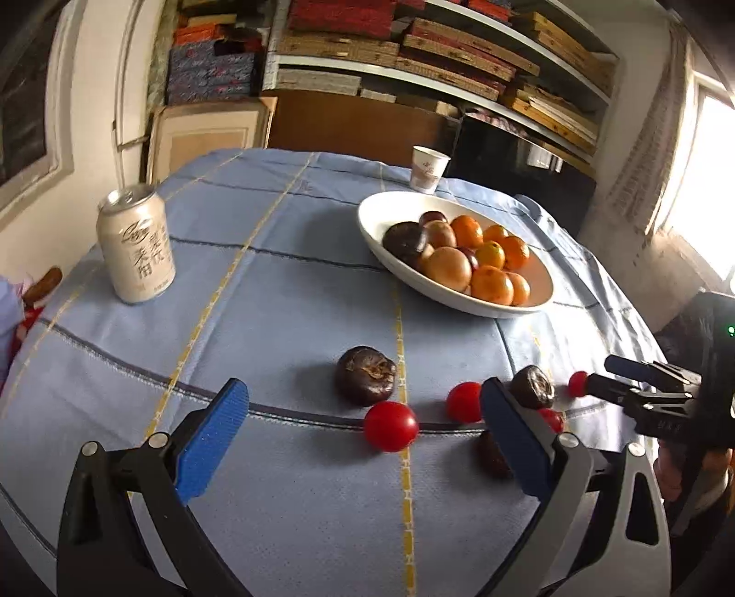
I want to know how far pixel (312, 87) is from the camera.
40.7 inches.
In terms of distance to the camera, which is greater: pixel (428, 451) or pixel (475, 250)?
Pixel (475, 250).
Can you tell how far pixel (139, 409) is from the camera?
5.2 inches.
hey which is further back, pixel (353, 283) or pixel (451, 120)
Pixel (451, 120).
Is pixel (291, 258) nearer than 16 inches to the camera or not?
Yes.
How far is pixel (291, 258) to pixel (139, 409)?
7.9 inches.
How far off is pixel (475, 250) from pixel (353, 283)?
6.6 inches.
